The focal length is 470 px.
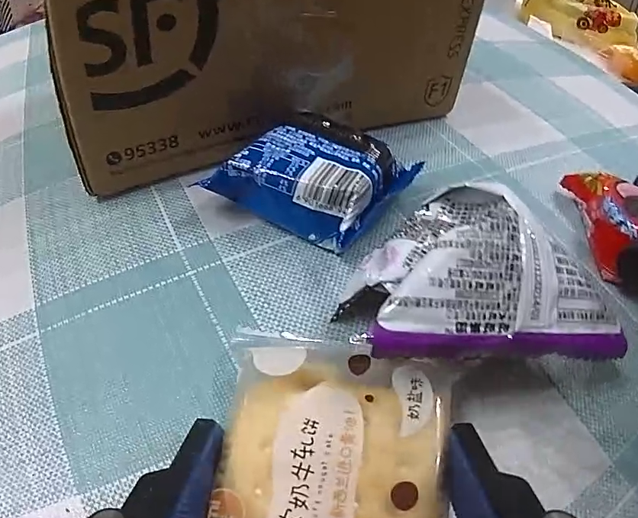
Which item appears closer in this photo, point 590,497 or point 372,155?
point 590,497

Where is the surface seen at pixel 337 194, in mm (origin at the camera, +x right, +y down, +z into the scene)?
(8, -28, 202)

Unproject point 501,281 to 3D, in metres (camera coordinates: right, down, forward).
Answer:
(0.057, 0.006, 0.139)

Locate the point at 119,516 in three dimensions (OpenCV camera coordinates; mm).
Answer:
(-35, 44, 67)

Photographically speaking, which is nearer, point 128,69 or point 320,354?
point 320,354

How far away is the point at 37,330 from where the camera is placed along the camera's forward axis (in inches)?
7.05

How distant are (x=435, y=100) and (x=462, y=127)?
0.093 ft

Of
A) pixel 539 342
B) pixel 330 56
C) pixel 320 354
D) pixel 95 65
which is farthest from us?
pixel 330 56

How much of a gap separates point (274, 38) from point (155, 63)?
0.059m

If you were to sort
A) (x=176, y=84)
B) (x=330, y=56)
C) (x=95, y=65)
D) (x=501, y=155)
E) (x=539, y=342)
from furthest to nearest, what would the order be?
(x=501, y=155)
(x=330, y=56)
(x=176, y=84)
(x=95, y=65)
(x=539, y=342)

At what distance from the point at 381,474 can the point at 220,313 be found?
11.7 centimetres

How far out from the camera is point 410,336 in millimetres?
134

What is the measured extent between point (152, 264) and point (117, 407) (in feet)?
0.236

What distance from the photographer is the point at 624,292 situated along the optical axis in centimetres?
21.5

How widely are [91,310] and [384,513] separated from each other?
0.156 m

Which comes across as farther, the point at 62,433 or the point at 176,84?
the point at 176,84

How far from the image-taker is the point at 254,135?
255mm

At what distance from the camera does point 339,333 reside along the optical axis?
0.188 meters

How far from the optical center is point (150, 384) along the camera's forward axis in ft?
0.549

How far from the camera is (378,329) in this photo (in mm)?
136

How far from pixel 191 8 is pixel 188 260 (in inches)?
4.60

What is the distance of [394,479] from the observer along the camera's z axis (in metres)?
0.091

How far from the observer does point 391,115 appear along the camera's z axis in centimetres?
29.2
